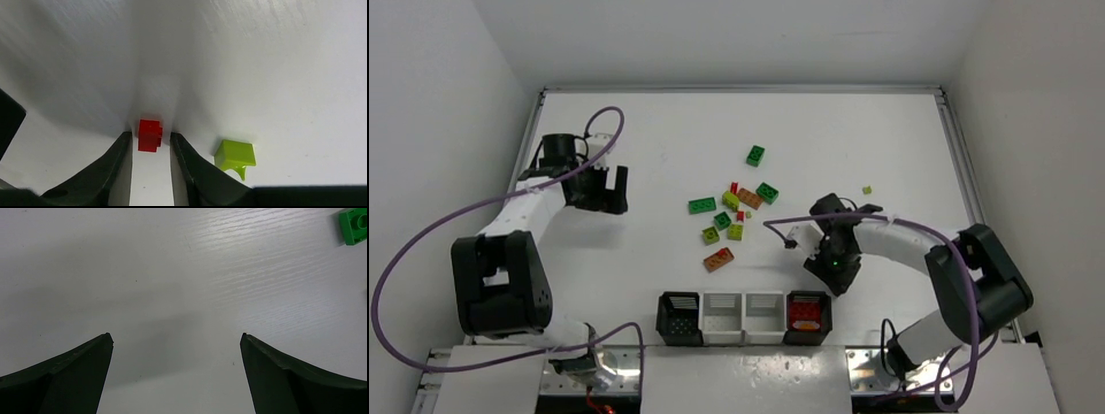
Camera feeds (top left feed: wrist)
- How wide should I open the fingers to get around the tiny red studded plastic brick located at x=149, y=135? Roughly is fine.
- 1 cm
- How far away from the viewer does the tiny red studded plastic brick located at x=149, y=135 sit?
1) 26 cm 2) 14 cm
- 2
